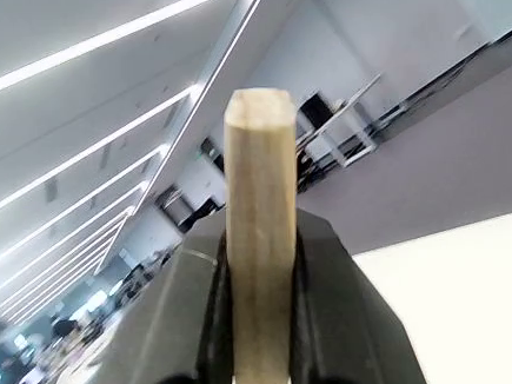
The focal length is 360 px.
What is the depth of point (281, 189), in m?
0.06
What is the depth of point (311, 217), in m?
0.08
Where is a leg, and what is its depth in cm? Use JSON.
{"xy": [259, 197], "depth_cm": 6.3}
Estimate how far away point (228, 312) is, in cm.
6.7
